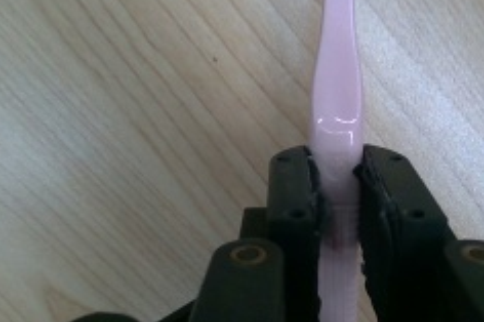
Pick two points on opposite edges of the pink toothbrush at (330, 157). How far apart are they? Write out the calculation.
Real span ≈ 1.1 cm
Opposite edges: (312, 157), (359, 157)
Apparent span = 359 - 312 = 47 px
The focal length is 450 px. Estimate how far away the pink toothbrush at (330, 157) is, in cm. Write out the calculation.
Depth = focal length · real span / apparent span = 450 · 1.1 / 47 = 10.5 cm
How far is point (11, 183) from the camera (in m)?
0.137
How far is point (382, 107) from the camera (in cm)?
13.3
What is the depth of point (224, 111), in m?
0.134
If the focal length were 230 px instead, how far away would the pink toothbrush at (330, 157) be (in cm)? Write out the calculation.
Depth = focal length · real span / apparent span = 230 · 1.1 / 47 = 5.4 cm
